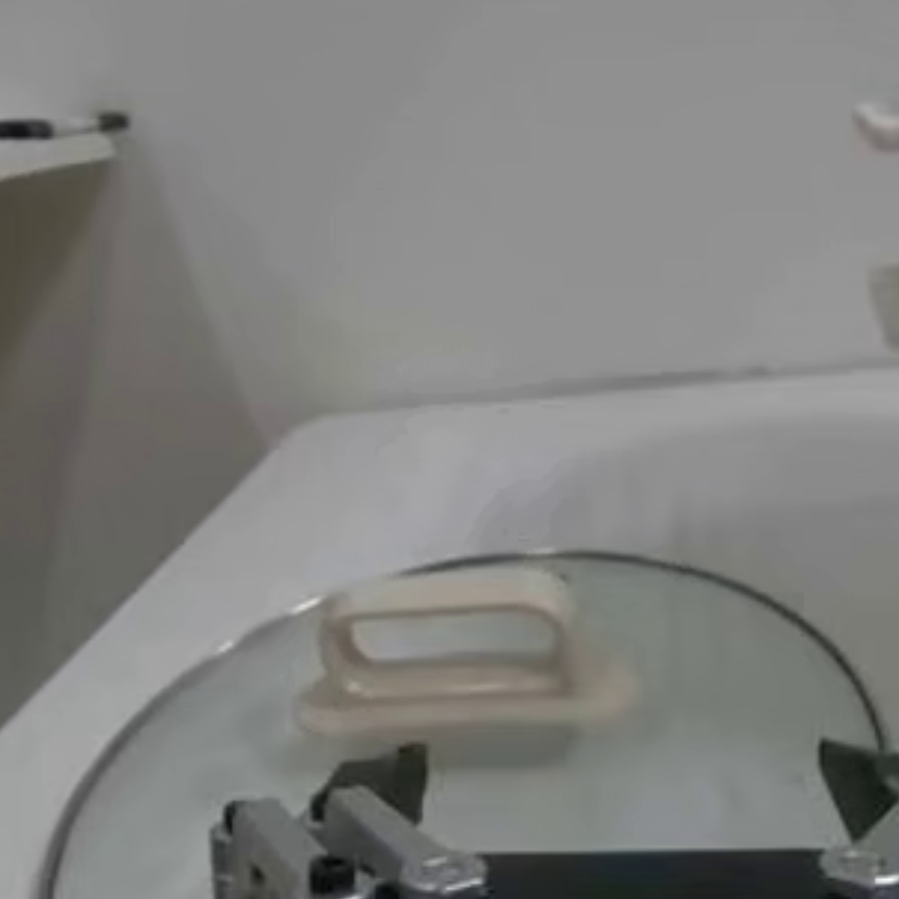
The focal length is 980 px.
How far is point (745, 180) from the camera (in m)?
0.625
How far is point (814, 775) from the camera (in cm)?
31.5
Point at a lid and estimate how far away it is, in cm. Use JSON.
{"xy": [680, 769], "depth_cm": 32.7}
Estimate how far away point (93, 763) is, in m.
0.362
